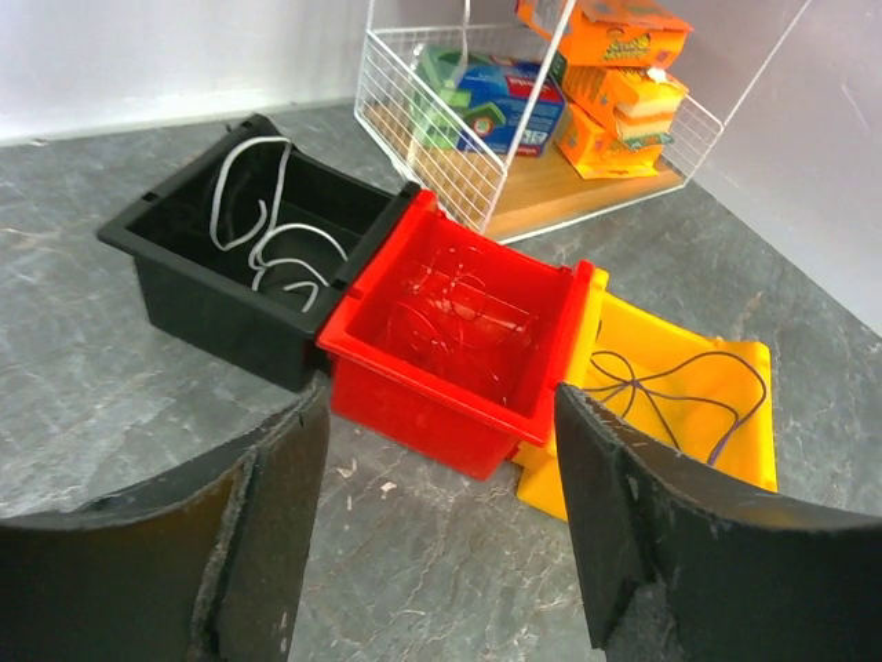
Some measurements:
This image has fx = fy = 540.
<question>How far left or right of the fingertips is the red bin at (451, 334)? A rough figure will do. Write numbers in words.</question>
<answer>right by five millimetres</answer>
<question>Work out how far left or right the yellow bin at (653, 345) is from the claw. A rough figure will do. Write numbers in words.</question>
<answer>right by one hundred fifty millimetres</answer>
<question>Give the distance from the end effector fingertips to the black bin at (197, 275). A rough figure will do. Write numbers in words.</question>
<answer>one hundred sixty-eight millimetres</answer>
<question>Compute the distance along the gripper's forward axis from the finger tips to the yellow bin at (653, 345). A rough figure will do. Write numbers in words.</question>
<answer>one hundred sixty millimetres</answer>
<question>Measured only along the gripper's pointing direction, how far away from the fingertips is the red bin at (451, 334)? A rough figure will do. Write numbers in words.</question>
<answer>one hundred sixty millimetres</answer>
